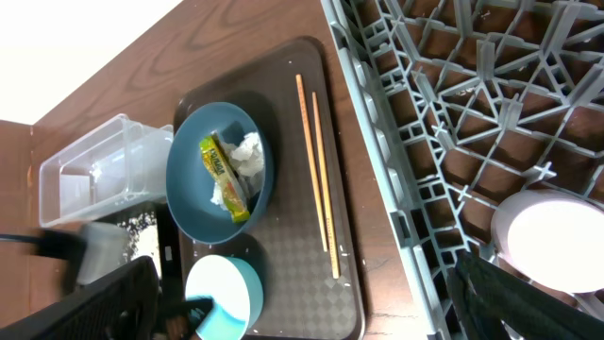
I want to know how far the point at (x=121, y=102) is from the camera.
approx. 26.3 inches

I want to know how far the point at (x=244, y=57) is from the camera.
approx. 19.2 inches

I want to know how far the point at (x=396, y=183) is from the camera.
approx. 10.8 inches

